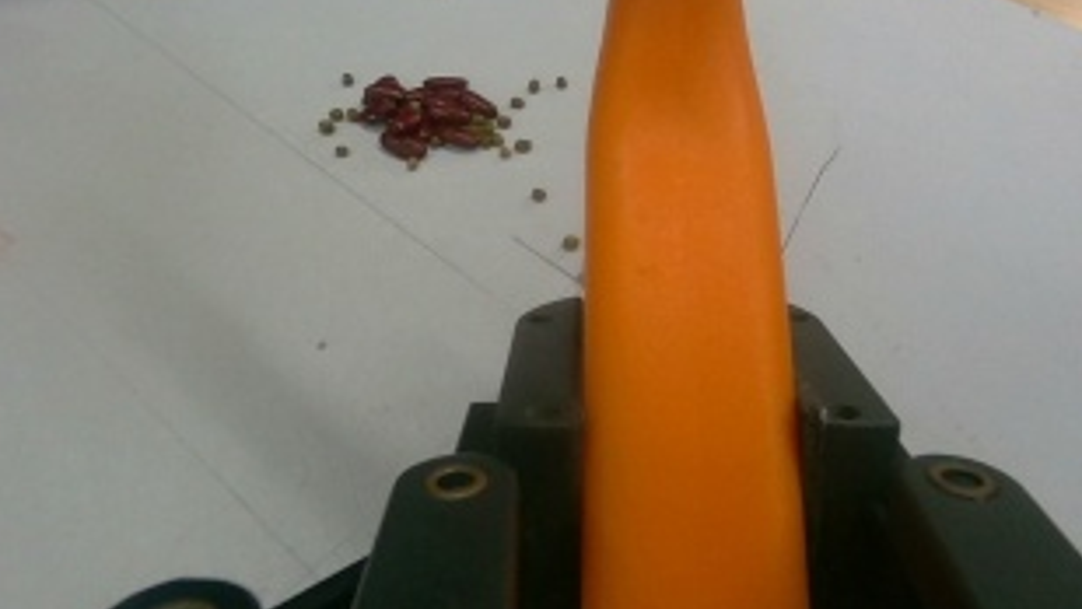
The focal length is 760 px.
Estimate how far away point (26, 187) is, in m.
0.251
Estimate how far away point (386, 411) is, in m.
0.215
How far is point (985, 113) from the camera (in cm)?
31.5
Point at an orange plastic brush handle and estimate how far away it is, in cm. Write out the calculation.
Position in the image: (688, 250)
Opposite edges: (584, 322), (787, 316)
Size in pixels = √((787 − 584)² + (322 − 316)²) = 203 px
Actual size ≈ 2.3 cm
Distance from the camera = focal length × actual size ÷ size in pixels = 760 × 2.3 ÷ 203 = 8.6 cm
